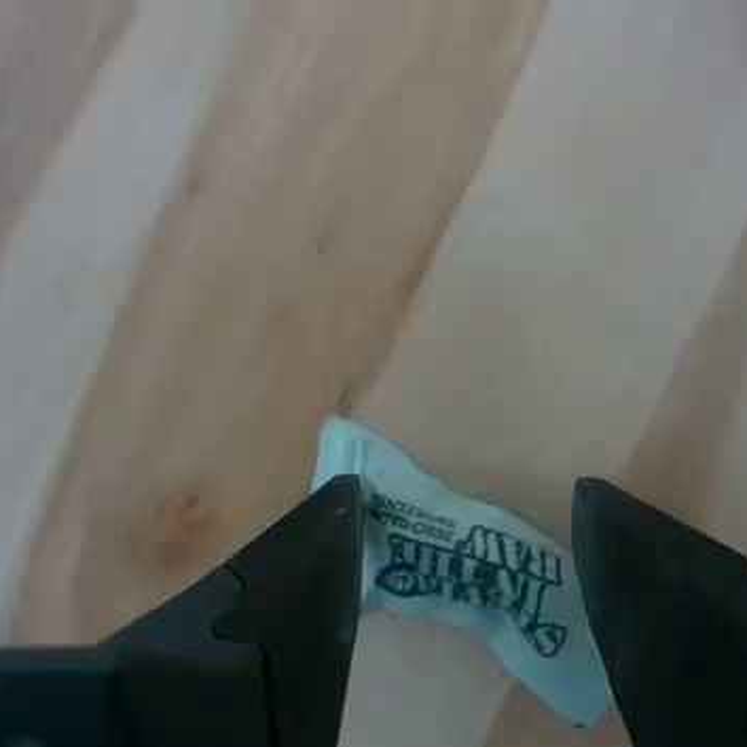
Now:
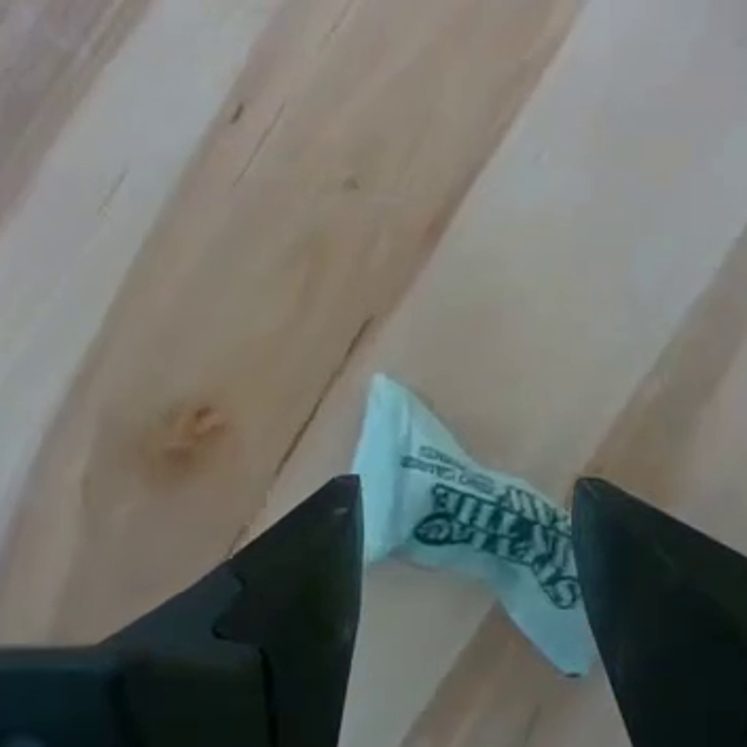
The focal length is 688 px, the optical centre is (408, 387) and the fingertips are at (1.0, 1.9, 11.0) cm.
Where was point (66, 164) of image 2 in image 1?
[20, 264]
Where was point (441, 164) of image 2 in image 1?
[413, 208]
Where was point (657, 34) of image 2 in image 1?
[623, 45]
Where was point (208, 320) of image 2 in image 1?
[187, 404]
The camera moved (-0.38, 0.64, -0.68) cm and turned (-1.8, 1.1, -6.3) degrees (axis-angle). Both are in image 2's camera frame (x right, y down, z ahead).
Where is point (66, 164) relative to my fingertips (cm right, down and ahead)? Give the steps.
In image 1: (20, 264)
Lens distortion: small
Corrected for the turn = (20, 264) rotated by (1.8, -1.1, 6.3) degrees = (17, 197)
Shift in x = 17 - 66 = -49 px
Pixels from centre = 17 - 408 = -391 px
Depth = (focal length * move right - pixels from centre * move ahead) / shift = (688 * (-0.38) - (-391) * (-0.68)) / (-49) = (-261.44 - 265.88) / (-49) = -527.32 / (-49) = 10.8 cm
Right of the camera = (x - centre x) * depth / focal length = (66 - 408) * 10.8 / 688 = -5.4 cm
Down from the camera = (y - centre y) * depth / focal length = (164 - 387) * 10.8 / 688 = -3.5 cm
Offset = (right, down, depth) - fingertips = (-5.4, -3.5, 10.8) - (1.0, 1.9, 11.0) = (-6.4, -5.4, -0.2) cm
Between the fingers? no
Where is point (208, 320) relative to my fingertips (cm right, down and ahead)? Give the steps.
In image 1: (187, 404)
Lens distortion: small
Corrected for the turn = (187, 404) rotated by (1.8, -1.1, 6.3) degrees = (173, 357)
Shift in y = 357 - 320 = 37 px
Pixels from centre = 357 - 387 = -30 px
Depth = (focal length * move down - pixels from centre * move ahead) / shift = (688 * 0.64 - (-30) * (-0.68)) / 37 = (440.32 - 20.4) / 37 = 419.92 / 37 = 11.3 cm
Right of the camera = (x - centre x) * depth / focal length = (208 - 408) * 11.3 / 688 = -3.3 cm
Down from the camera = (y - centre y) * depth / focal length = (320 - 387) * 11.3 / 688 = -1.1 cm
Offset = (right, down, depth) - fingertips = (-3.3, -1.1, 11.3) - (1.0, 1.9, 11.0) = (-4.3, -3.0, 0.3) cm
Between the fingers? no
